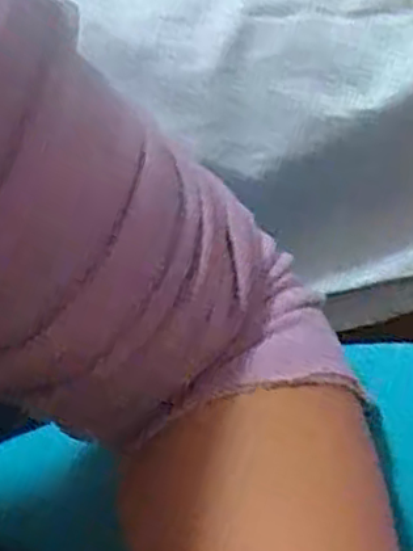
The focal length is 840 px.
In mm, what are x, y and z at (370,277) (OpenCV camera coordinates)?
(90, 1, 466)

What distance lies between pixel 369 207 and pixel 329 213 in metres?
0.021

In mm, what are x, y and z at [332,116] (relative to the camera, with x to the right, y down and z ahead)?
(62, -79, 421)

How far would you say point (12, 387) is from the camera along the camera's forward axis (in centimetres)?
23.4

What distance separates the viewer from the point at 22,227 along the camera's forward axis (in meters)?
0.205

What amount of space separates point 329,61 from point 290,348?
0.684ft

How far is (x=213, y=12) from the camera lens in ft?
1.415

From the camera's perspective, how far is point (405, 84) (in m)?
0.417

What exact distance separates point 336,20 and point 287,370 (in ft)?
0.777

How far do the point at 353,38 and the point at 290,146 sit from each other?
0.062 meters

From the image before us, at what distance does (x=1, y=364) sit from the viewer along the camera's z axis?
224 mm

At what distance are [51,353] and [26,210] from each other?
0.148ft

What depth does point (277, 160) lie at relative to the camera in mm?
433

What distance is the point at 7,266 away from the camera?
206mm

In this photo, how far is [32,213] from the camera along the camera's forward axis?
0.673ft

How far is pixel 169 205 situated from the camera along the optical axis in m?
0.237

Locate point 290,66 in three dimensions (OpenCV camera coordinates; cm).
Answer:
(4.2, -10.4, 41.9)
